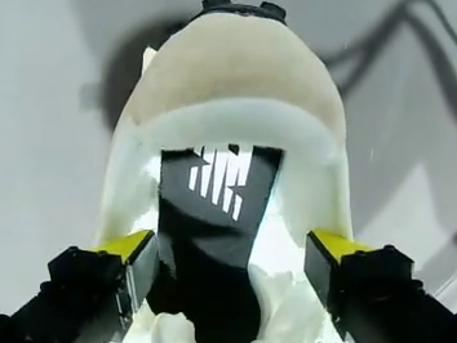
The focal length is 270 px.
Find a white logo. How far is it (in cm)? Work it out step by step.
Position in the image: (223, 172)
Endpoints: (190, 172), (244, 184)
Size in pixels = sqrt((244 - 190)^2 + (184 - 172)^2) = 55 px
Actual size: about 2.7 cm
Distance = focal length * actual size / size in pixels = 270 * 2.7 / 55 = 13.3 cm
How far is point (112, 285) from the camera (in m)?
0.064
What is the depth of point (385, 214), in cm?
20.1
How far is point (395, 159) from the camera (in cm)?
18.7
